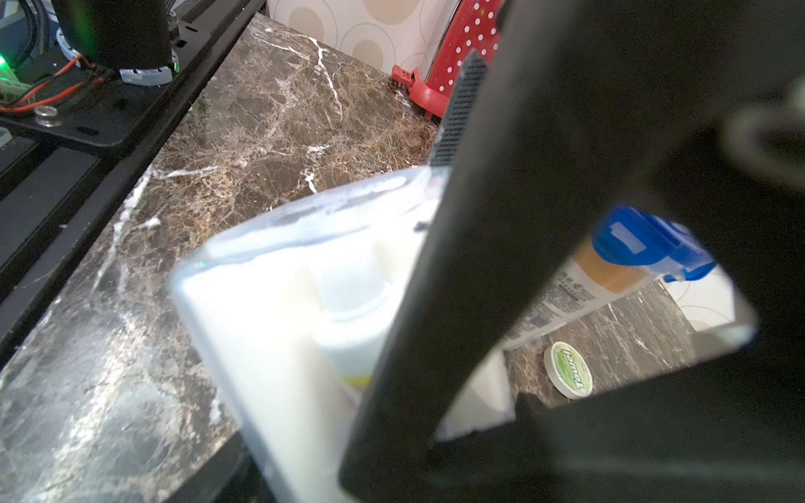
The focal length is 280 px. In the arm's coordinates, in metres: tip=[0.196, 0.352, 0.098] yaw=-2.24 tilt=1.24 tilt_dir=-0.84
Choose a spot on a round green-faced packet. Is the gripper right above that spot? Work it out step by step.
Round green-faced packet: at (568, 369)
Spot straight below the gripper: (333, 452)
Offset right in the image ≈ 0.201 m
Offset up in the image ≈ 0.071 m
Image right, in the arm's axes = (cos(yaw), sin(yaw)) = (cos(-2.24), sin(-2.24)) = (-0.620, -0.784)
Image up, in the arm's axes = (-sin(yaw), cos(yaw)) = (0.784, -0.620)
Move = offset right × image right + offset up × image up = 0.201 × (-0.620, -0.784) + 0.071 × (0.784, -0.620) = (-0.069, -0.202) m
New position = tip + move = (0.196, 0.352) + (-0.069, -0.202) = (0.127, 0.150) m
Length of the move = √((-0.069)² + (-0.202)²) = 0.213 m
Lined up (within 0.02 m)? 0.213 ≥ 0.02, so no
